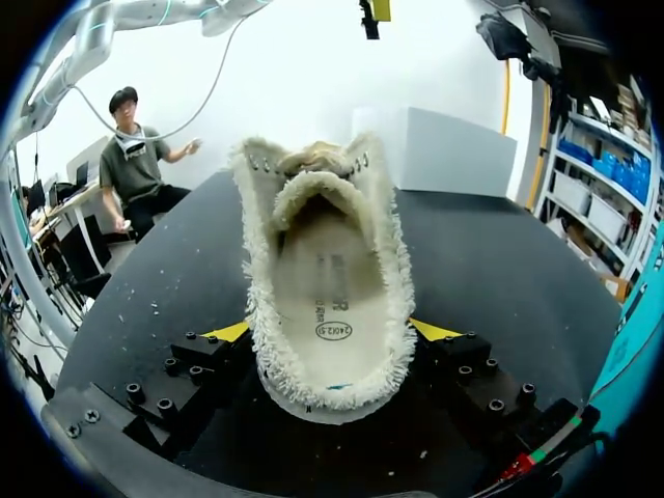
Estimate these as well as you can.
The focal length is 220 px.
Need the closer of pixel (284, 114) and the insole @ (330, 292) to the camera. The insole @ (330, 292).
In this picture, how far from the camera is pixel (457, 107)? About 1.153 m.
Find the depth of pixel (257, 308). About 0.079 m.
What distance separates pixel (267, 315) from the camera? About 0.078 m.
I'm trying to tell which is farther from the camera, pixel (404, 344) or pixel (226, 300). Pixel (226, 300).
